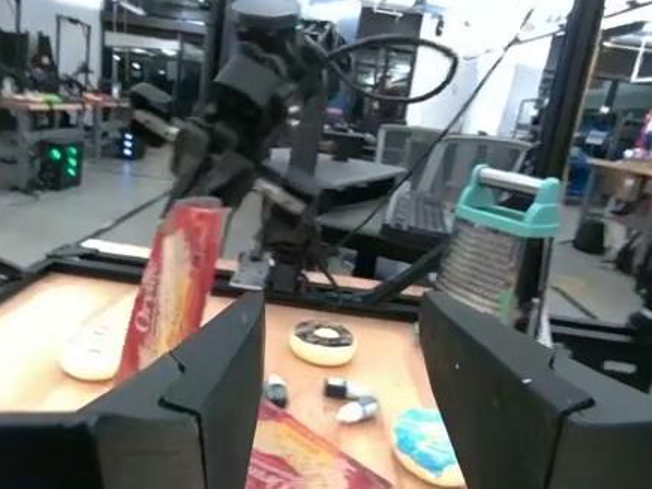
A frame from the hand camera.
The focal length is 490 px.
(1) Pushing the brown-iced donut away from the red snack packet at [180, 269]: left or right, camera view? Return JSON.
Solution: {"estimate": "right"}
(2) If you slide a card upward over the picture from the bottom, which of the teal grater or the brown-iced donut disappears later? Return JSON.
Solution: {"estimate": "the teal grater"}
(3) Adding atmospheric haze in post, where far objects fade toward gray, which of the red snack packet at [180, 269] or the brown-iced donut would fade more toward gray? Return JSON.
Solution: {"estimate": "the brown-iced donut"}
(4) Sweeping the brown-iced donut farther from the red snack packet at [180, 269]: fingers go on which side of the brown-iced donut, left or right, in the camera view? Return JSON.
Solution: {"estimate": "left"}
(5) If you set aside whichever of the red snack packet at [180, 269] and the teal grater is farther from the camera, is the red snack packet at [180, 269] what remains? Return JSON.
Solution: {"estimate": "yes"}
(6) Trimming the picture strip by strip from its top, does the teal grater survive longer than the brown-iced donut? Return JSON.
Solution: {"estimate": "no"}
